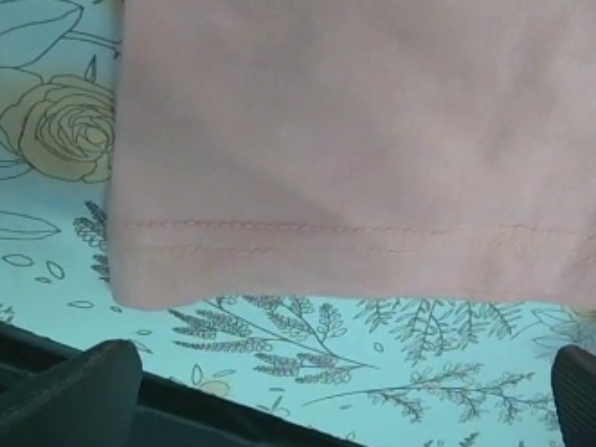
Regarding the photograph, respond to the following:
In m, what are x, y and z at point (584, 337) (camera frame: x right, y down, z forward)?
(0.103, 0.041, 0.245)

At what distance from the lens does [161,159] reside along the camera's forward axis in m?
0.160

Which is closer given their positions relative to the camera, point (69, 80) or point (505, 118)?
point (69, 80)

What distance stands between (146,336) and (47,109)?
77mm

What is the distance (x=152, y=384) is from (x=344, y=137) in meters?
0.103

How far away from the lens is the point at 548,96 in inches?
6.57

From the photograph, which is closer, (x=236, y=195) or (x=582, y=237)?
(x=236, y=195)

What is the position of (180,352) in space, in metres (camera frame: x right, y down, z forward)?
(-0.034, 0.038, 0.207)

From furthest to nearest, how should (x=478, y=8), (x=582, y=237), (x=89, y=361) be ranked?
(x=582, y=237), (x=478, y=8), (x=89, y=361)

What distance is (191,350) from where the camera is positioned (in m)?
0.208

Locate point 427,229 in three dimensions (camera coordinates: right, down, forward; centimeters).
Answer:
(3.5, 0.2, 18.9)

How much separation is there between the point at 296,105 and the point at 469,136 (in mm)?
44

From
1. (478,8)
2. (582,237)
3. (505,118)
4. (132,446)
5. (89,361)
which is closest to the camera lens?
(89,361)

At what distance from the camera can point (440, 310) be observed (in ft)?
0.722

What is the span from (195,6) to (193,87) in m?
0.018

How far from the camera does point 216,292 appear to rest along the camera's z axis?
19.3cm

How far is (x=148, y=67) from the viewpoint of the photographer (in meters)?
0.144

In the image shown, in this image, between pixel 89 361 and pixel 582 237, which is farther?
pixel 582 237

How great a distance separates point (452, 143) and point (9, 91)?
0.098 m

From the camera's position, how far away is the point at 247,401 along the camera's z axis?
0.231 meters

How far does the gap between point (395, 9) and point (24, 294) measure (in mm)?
113

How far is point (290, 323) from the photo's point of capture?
20.8 cm

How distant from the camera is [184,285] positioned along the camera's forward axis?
0.188 meters
